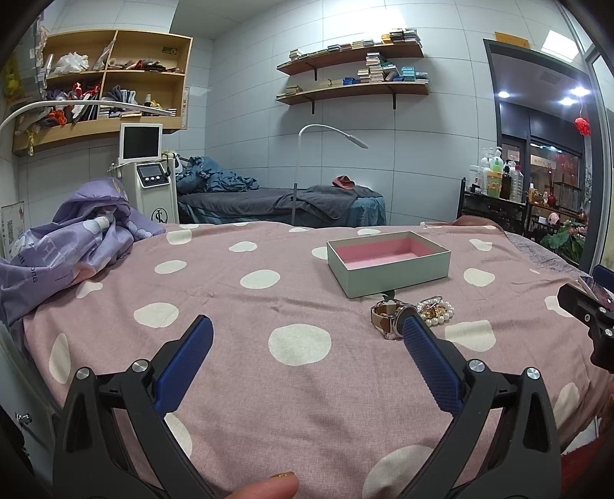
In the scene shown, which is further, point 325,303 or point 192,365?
point 325,303

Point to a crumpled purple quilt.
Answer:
(65, 246)

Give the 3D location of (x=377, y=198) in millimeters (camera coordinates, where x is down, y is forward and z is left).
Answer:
(-294, 1349, -425)

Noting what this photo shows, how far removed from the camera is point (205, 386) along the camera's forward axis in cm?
17.9

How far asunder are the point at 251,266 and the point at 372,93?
5.229 feet

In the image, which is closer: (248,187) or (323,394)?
(323,394)

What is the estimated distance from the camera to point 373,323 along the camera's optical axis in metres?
0.277

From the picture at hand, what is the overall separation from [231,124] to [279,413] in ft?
9.091

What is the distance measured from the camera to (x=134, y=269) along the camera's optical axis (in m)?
0.399

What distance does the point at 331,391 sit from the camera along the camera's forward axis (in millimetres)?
179

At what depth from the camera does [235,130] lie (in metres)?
2.299

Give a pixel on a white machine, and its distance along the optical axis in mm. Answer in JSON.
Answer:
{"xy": [148, 180], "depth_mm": 1203}

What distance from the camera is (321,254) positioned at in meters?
0.525

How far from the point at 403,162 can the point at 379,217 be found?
0.498 m

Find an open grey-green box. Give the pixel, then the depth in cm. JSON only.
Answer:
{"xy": [388, 265], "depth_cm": 34.6}

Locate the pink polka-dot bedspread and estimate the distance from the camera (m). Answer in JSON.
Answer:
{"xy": [230, 307], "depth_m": 0.311}

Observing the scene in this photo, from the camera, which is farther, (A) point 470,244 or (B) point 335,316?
(A) point 470,244

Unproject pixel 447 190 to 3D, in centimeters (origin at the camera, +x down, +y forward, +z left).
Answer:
(-37.9, 133.2, -93.3)

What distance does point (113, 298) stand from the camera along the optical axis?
28.4cm

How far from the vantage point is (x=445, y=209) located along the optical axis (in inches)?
54.00

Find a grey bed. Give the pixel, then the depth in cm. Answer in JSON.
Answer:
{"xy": [284, 204], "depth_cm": 119.1}

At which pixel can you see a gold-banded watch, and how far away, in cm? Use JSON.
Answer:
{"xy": [390, 317], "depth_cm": 25.2}

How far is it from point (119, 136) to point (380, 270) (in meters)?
1.702
